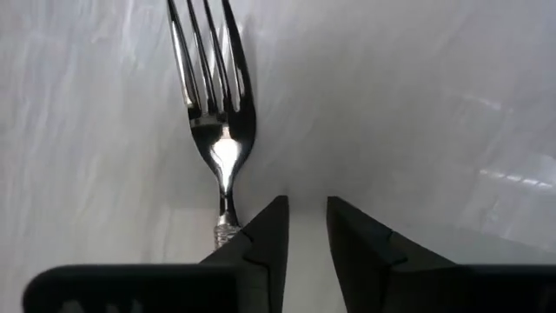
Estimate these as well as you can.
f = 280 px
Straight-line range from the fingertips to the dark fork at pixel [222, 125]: 1.8 in.
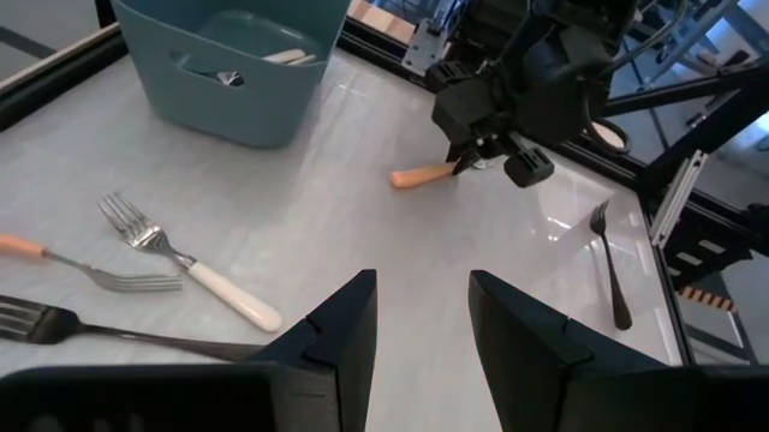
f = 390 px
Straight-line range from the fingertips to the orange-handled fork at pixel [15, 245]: 12.6 in.
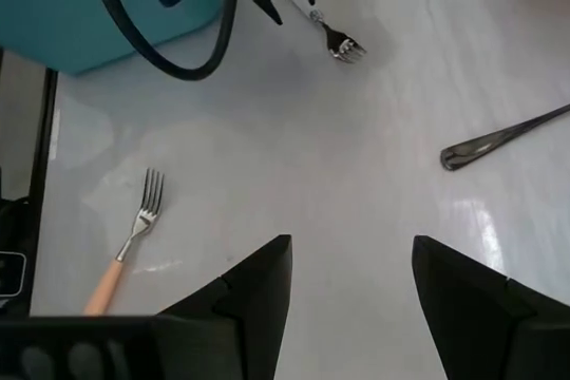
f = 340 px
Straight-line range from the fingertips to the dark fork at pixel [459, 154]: 7.4 in.
